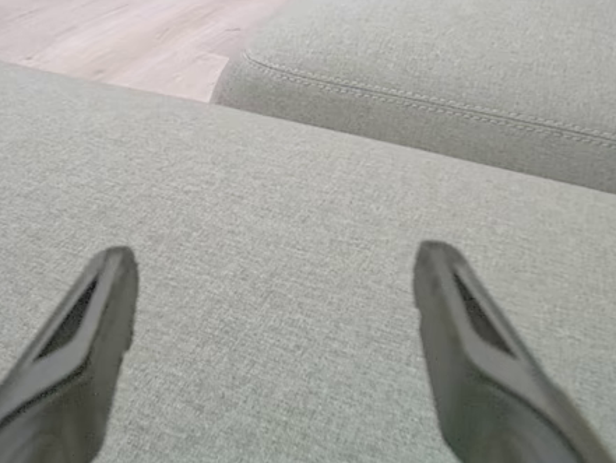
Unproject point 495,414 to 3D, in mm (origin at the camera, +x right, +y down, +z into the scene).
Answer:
(21, 21, 81)

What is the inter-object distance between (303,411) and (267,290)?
60 millimetres

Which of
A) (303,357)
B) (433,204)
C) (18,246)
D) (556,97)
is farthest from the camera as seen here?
(556,97)

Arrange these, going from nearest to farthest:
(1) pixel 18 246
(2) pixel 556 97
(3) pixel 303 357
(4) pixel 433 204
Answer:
(3) pixel 303 357 < (1) pixel 18 246 < (4) pixel 433 204 < (2) pixel 556 97

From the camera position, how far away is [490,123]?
0.52 metres

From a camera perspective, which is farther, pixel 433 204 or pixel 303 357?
pixel 433 204

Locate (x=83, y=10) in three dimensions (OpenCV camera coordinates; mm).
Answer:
(-544, -534, 1616)

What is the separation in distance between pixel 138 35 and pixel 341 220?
4.333ft

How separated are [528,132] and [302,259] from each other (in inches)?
11.57

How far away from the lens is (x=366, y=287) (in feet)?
0.90

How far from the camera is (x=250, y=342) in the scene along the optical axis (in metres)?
0.24

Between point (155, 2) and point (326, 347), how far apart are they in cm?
161.9

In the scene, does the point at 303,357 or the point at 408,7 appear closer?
the point at 303,357

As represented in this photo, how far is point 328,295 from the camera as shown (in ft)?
0.88

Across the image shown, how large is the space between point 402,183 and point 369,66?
236mm

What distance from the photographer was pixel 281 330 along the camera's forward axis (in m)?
0.25

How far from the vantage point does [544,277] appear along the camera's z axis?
29.0 centimetres

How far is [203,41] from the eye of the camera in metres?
1.49

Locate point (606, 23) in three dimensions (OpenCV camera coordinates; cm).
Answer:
(25.4, -17.8, 59.6)

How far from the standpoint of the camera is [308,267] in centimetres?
28.1

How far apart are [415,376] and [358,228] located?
0.09 meters

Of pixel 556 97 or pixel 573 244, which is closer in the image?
pixel 573 244

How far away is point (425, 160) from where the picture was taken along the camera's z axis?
1.248 ft
